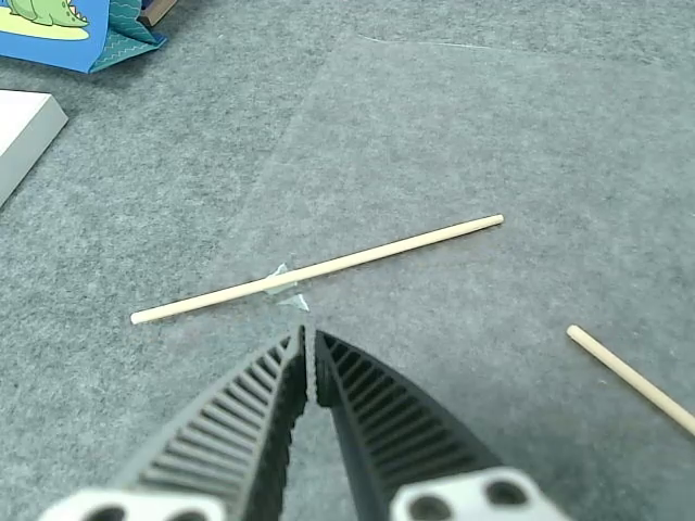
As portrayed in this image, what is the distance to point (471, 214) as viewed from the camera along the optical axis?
0.849 ft

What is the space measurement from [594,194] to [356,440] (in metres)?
0.219

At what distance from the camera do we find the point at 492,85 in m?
0.313

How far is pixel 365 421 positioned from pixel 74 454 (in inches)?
6.71

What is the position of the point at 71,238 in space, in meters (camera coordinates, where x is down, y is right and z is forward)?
(-0.013, -0.154, 0.278)

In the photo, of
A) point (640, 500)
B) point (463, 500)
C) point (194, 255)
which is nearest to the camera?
point (463, 500)

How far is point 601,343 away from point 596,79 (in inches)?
7.13

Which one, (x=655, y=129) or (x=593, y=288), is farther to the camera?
(x=655, y=129)

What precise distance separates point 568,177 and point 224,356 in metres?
0.202

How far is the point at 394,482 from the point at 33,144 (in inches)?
12.89

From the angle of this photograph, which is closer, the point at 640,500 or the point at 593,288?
the point at 640,500

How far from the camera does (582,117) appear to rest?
29.0 cm

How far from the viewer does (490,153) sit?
28.1 cm

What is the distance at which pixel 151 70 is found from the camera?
35.9 centimetres

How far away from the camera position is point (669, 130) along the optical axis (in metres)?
0.277

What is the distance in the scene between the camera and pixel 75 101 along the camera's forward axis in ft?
1.140

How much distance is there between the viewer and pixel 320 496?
191 mm

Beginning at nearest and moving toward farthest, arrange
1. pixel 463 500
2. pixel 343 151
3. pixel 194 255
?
pixel 463 500
pixel 194 255
pixel 343 151

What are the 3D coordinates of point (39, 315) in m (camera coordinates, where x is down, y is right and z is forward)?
(0.028, -0.156, 0.251)

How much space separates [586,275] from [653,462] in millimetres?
84

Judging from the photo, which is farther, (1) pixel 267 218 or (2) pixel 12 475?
(1) pixel 267 218

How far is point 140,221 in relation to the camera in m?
0.279

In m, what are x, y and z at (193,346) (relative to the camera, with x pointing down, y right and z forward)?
(0.041, -0.072, 0.232)
